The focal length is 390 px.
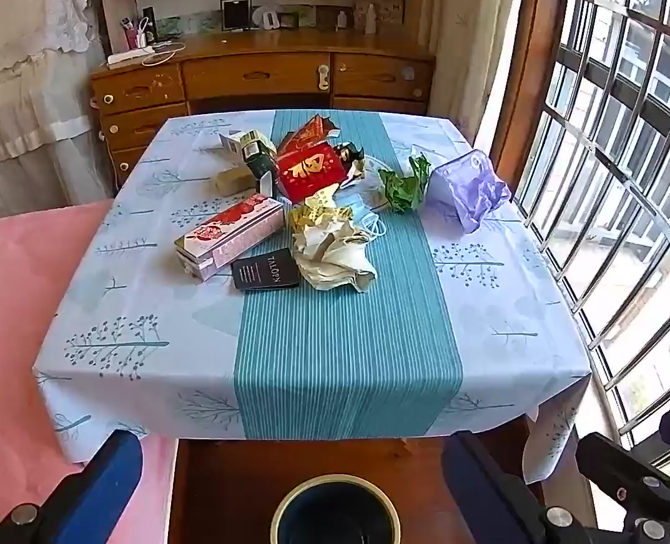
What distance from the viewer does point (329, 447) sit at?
92.5cm

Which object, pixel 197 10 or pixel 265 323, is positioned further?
pixel 197 10

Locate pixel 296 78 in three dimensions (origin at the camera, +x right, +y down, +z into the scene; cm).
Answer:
(-10.9, -65.1, 116.5)

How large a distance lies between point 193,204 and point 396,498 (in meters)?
0.819

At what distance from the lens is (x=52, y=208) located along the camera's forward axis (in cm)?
123.2

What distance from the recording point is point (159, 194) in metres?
0.558

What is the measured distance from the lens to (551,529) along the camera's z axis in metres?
0.064

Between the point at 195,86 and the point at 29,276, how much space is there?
2.777ft

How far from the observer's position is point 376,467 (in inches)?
35.22

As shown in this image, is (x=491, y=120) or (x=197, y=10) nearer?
(x=491, y=120)

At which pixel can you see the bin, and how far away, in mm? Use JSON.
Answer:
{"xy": [335, 533], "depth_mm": 757}

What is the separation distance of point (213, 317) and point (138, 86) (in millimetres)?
1114

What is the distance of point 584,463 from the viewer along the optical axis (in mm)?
124

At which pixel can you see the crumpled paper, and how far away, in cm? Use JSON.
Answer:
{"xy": [335, 257], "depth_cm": 41.6}

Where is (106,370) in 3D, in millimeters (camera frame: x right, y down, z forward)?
(-233, 96, 335)

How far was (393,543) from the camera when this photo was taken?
1.859 feet

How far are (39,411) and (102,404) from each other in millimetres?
170

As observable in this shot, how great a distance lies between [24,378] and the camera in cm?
43.9

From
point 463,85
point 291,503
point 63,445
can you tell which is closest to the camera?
point 63,445
